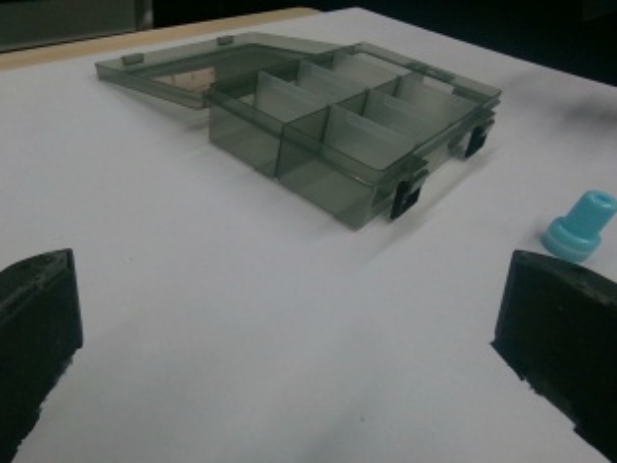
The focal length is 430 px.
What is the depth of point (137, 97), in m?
0.34
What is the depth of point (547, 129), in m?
0.39
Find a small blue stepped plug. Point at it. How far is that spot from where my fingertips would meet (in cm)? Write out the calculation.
Where the fingertips would meet: at (287, 265), depth ≈ 11.4 cm
Small blue stepped plug: at (582, 227), depth ≈ 24.2 cm
Ahead = object depth - fingertip depth = 24.2 - 11.4 = 12.8 cm
Right of the fingertips ≈ 18.0 cm
Down from the fingertips ≈ -1.3 cm
Total distance = √(ahead² + right² + down²) = √(12.8² + 18.0² + (-1.3)²) = 22.1 cm
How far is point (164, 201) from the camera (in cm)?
24.9
